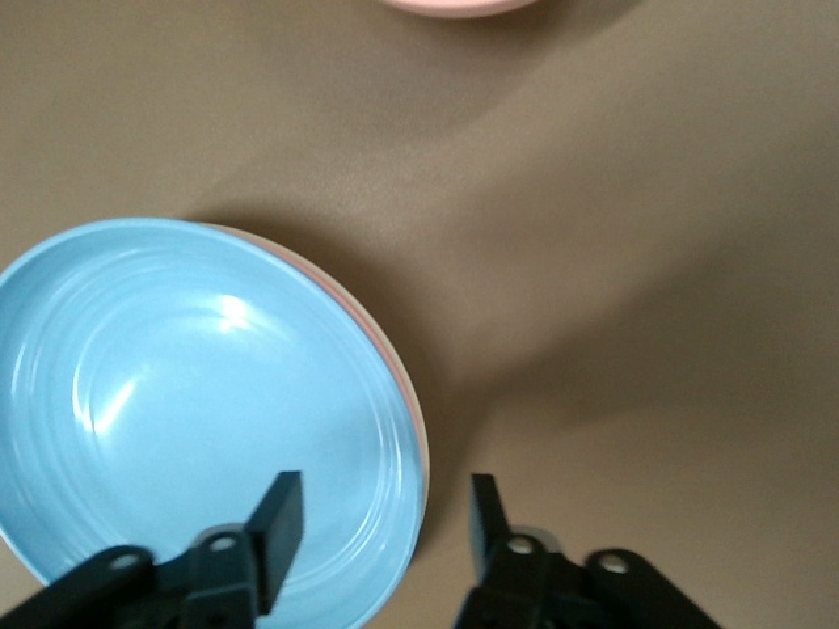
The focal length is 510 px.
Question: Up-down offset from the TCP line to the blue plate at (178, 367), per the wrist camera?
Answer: Up 29 millimeters

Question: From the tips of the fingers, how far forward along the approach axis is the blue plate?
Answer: 69 millimeters

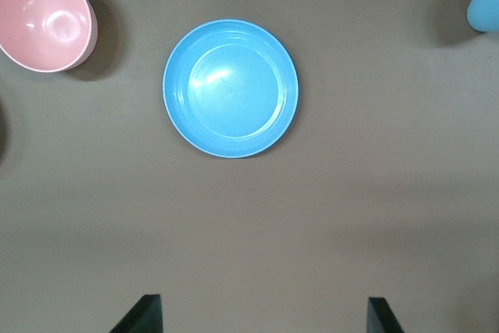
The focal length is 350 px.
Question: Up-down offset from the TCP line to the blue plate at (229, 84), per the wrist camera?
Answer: Up 158 millimeters

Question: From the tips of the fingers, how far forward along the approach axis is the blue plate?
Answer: 385 millimeters

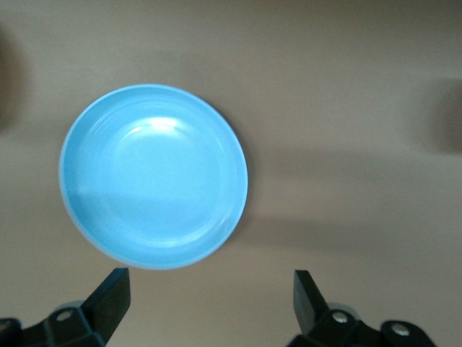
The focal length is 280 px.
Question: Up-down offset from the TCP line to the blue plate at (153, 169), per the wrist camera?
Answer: Up 48 millimeters

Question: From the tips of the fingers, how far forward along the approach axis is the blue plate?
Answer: 153 millimeters

